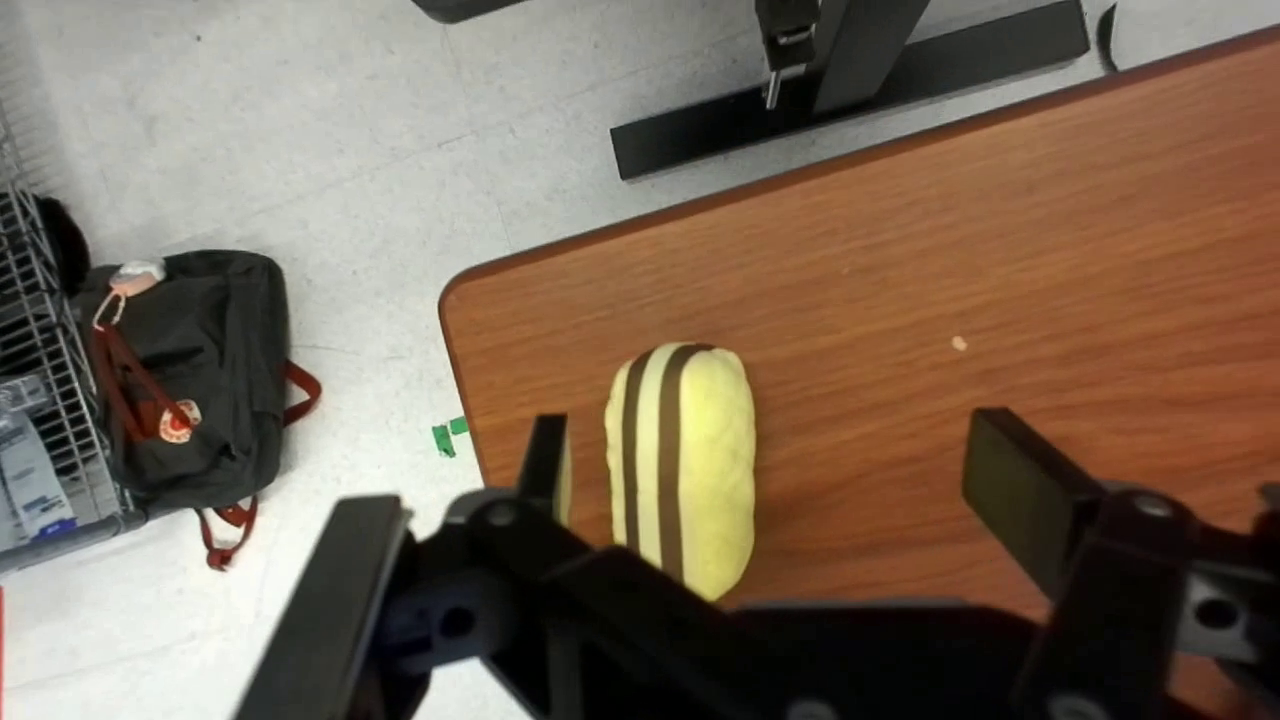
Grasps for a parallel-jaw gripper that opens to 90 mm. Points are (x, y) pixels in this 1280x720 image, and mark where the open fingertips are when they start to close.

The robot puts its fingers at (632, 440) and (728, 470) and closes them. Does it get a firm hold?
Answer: No

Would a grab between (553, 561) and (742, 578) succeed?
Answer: No

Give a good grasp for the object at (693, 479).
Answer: [[586, 453], [782, 456]]

